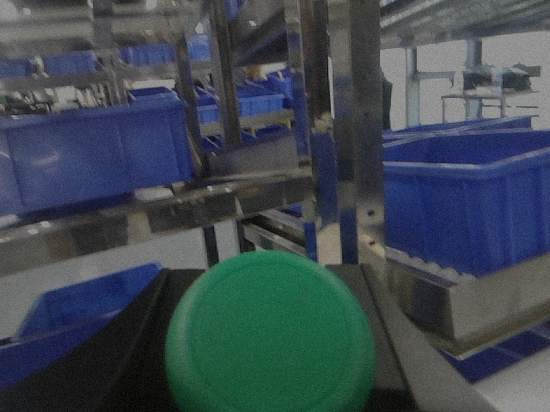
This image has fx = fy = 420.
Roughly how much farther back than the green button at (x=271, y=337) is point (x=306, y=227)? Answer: 0.518 meters.
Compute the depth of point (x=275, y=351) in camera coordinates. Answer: 0.076 meters.
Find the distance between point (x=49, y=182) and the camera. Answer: 0.790 meters.
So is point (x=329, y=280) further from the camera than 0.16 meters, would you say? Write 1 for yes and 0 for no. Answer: 0
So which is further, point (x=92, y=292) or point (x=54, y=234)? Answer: Point (x=92, y=292).
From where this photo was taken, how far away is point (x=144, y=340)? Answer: 0.086 meters.
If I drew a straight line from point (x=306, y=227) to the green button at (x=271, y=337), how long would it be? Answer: 0.522 meters.
